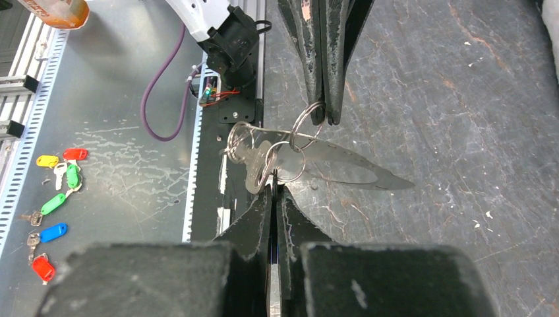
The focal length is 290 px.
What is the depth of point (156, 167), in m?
0.52
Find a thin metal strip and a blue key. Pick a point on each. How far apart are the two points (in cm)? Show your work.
Thin metal strip: pixel (24, 146), depth ≈ 57.1 cm
Blue key: pixel (55, 231), depth ≈ 49.7 cm
Offset in the image plane ≈ 19.4 cm
Depth offset = 57.1 - 49.7 = 7.4 cm
Distance = sqrt(offset in the image plane^2 + depth offset^2) = sqrt(19.4^2 + 7.4^2) = 20.8 cm
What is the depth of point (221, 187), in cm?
49.0
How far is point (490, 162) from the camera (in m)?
0.45
